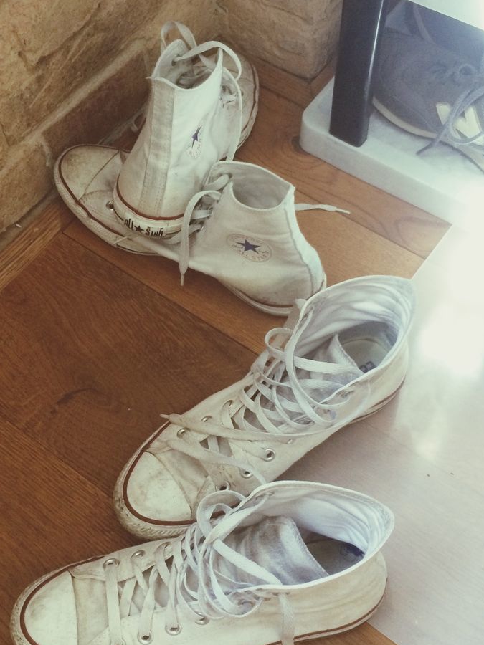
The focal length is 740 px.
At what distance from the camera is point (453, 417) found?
101cm

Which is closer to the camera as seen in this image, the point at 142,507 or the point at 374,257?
the point at 142,507

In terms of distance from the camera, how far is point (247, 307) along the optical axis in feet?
3.55

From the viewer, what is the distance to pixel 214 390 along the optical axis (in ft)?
3.33

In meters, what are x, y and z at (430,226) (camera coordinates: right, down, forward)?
(0.29, -0.15, 1.16)

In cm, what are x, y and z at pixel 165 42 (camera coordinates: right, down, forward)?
(-11, -41, 109)

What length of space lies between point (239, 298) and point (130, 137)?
0.35 m

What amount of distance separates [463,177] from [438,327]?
237mm

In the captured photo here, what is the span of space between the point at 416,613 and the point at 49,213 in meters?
0.77

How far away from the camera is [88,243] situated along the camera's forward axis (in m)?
1.13

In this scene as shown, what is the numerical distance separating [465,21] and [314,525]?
0.60 metres

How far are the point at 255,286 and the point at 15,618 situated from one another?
51cm

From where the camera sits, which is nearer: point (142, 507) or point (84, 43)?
point (142, 507)

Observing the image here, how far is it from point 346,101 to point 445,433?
494 mm

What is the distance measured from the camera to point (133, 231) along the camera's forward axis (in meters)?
1.06

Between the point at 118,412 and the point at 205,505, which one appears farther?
the point at 118,412

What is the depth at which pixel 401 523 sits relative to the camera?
944 millimetres

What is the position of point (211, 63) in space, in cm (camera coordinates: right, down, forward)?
(-4, -35, 102)

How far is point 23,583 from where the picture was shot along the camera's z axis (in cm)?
89

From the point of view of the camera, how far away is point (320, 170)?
3.94 ft

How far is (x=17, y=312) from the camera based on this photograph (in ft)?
3.50
